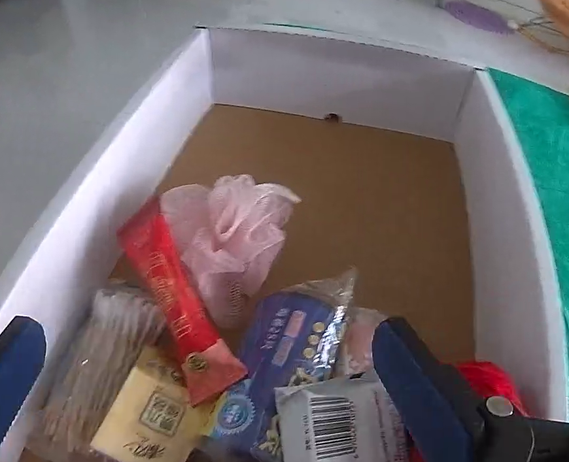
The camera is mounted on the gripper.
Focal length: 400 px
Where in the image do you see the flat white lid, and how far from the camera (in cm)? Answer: flat white lid not found
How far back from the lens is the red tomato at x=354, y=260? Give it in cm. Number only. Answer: not in this picture
